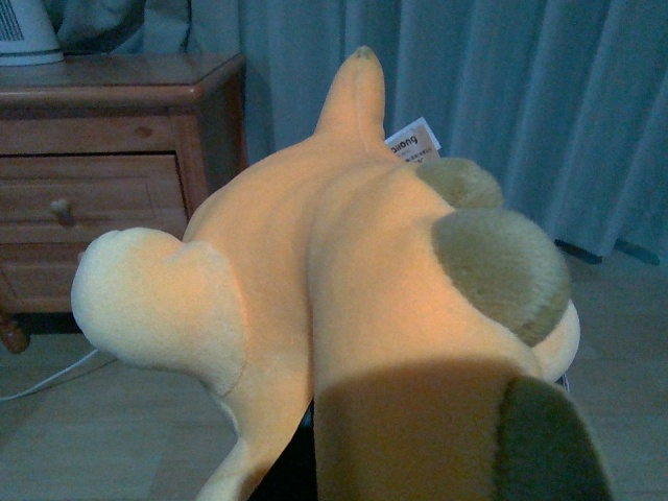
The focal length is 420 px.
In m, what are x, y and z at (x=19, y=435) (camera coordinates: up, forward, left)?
(-0.299, 0.682, 0.522)

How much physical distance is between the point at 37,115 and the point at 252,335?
655mm

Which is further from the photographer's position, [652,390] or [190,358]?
[652,390]

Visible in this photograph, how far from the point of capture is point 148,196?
657 millimetres

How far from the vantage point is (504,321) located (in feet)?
0.197

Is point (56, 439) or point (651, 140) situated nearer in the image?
point (56, 439)

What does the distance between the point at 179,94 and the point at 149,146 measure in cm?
9.4

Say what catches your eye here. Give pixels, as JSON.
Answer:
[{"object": "white tag", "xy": [414, 142]}]

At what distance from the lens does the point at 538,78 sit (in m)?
0.880

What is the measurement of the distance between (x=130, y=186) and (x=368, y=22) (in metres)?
0.565

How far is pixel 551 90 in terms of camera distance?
89.9 centimetres

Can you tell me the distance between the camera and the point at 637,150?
3.006 ft

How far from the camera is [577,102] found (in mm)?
912

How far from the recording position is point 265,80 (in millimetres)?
928

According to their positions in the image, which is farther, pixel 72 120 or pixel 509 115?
pixel 509 115

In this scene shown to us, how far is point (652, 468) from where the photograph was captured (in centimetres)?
63.1

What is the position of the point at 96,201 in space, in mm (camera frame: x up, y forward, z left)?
(85, 658, 379)

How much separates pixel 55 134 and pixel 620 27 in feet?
3.359
